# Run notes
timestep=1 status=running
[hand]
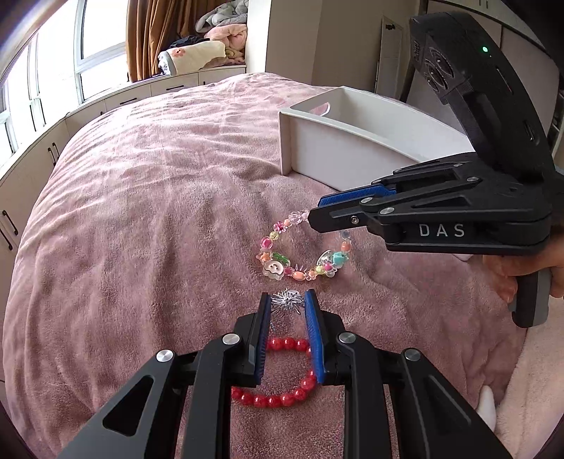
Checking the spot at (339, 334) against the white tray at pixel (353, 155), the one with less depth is the spot at (339, 334).
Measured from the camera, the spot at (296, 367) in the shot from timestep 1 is 14.3 centimeters away.
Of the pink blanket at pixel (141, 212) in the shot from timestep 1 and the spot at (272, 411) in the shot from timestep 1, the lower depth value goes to the spot at (272, 411) in the shot from timestep 1.
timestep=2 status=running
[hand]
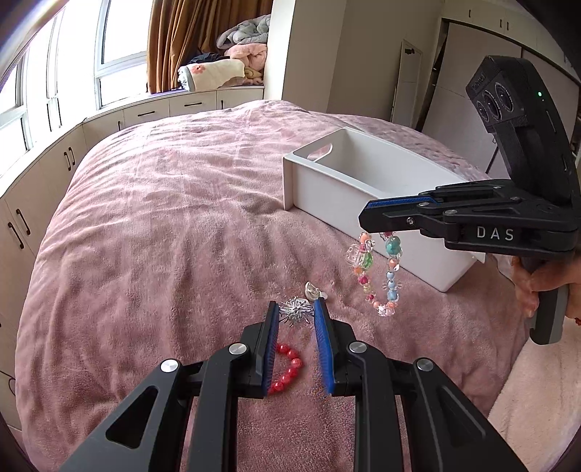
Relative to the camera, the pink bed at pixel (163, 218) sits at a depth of 29.4 centimeters.
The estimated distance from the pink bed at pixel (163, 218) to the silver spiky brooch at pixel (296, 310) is 27.3 centimeters.
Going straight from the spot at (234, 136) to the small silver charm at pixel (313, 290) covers 48.4 centimeters.
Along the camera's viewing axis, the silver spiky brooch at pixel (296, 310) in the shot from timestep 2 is 12.4 centimeters out.
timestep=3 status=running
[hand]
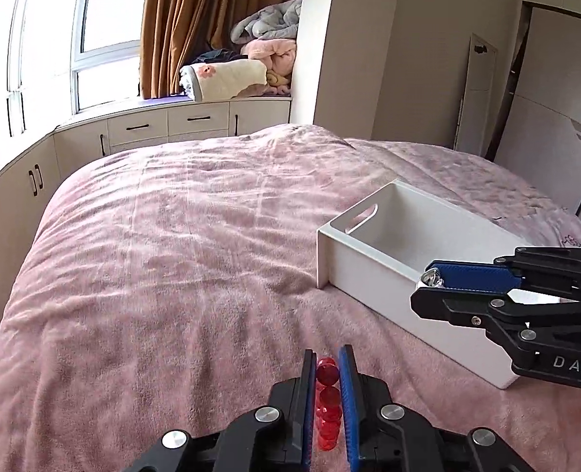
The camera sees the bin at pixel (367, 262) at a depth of 32.8 centimeters.
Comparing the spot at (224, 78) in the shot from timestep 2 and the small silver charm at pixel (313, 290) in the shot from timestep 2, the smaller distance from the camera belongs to the small silver charm at pixel (313, 290) in the shot from timestep 2.
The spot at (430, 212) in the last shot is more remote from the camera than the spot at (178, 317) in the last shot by 8.5 centimeters.
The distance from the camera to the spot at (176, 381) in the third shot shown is 25.8 centimeters.
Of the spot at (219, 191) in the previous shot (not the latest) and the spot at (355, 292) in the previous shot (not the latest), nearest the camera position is the spot at (355, 292) in the previous shot (not the latest).
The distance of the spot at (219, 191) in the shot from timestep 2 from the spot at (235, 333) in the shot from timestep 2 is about 24.4 centimeters.
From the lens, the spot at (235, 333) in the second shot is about 21.1 centimeters away.
